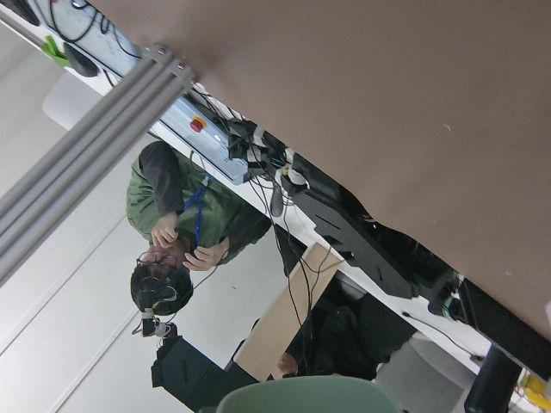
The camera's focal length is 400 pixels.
Question: Which is the far one, point [473, 70] or point [357, 72]?
(A) point [357, 72]
(B) point [473, 70]
Answer: (A)

Question: Determine whether point [418, 261] is located at a distance greater than 30 cm from the camera.
(A) No
(B) Yes
Answer: (B)

Question: Depth to point [34, 336], please.
(A) 394.9 cm
(B) 216.4 cm
Answer: (B)

Question: what depth is point [62, 174] at
(A) 80.6 cm
(B) 48.2 cm
(C) 28.8 cm
(D) 134.9 cm
Answer: (B)

Question: If I'm looking through this camera, how far away is point [235, 32]?
(A) 42.7 cm
(B) 75.9 cm
Answer: (A)

Question: How much distance separates the camera from point [509, 177]?
(A) 17.6 cm
(B) 8.6 cm
(C) 74.0 cm
(D) 36.0 cm
Answer: (D)

Question: Now find how far point [357, 72] is from point [418, 261].
(A) 67.0 cm
(B) 36.8 cm
Answer: (B)

Question: If I drew a straight line from point [509, 177] to point [473, 70], how long would it be?
(A) 25.2 cm
(B) 11.8 cm
Answer: (B)

